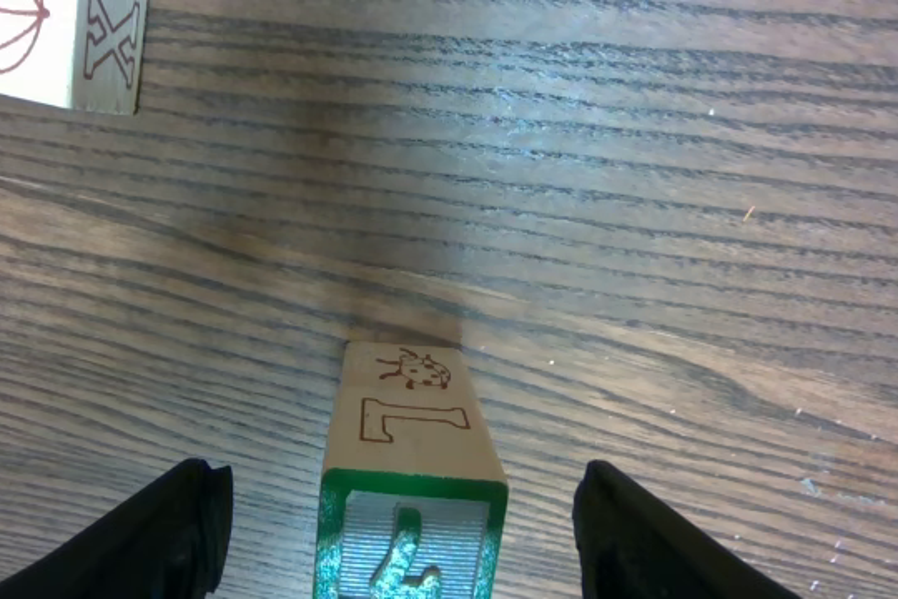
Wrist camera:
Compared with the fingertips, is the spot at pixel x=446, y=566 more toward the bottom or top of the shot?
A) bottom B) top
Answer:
A
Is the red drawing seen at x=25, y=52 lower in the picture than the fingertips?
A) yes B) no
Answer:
B
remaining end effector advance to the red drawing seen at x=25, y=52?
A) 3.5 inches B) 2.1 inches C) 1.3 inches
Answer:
C
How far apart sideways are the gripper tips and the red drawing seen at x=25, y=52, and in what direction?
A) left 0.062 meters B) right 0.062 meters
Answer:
A
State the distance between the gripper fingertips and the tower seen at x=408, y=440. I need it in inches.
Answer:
0.4 inches
